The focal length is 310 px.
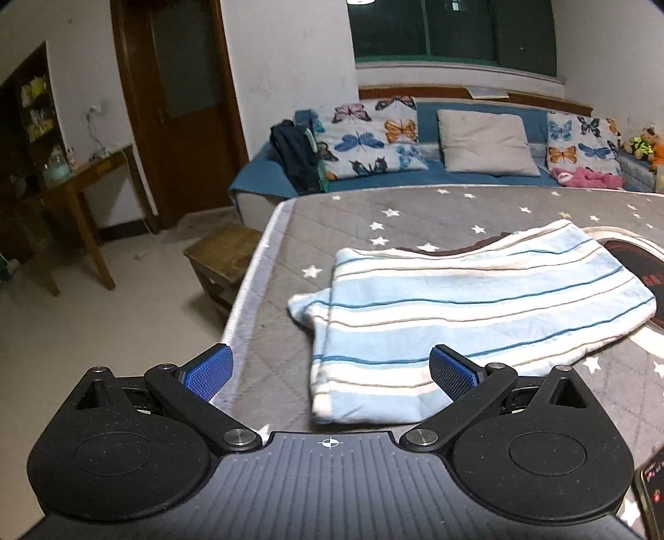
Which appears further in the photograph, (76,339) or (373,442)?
(76,339)

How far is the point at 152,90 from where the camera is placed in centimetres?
181.2

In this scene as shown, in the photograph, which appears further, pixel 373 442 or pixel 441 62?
pixel 441 62

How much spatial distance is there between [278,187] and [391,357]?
1122mm

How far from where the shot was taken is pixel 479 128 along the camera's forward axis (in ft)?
5.21

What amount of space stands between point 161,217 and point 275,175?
1.47m

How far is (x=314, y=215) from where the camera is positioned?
21.01 inches

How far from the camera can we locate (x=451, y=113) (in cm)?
162.5

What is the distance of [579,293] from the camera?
0.874ft

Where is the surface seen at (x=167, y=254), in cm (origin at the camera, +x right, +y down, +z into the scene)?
(-112.5, -12.6, 193.0)

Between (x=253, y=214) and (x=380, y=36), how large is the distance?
2.01 metres

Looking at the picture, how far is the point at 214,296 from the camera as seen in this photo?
3.703 feet

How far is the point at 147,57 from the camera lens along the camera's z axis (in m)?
1.65

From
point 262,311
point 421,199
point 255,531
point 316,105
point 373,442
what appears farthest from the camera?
point 316,105

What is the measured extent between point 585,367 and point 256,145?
2.12 meters

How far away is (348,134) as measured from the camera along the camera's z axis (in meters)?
1.62

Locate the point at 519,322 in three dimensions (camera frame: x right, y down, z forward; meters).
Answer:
(0.180, 0.047, 0.255)

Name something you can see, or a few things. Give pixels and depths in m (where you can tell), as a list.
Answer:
- grey star-patterned table cover (414, 207): 0.517 m
- folded blue-and-white striped cloth (469, 307): 0.281 m
- wooden stool (223, 257): 0.993 m
- phone (651, 491)
- wooden desk (79, 182): 1.360 m
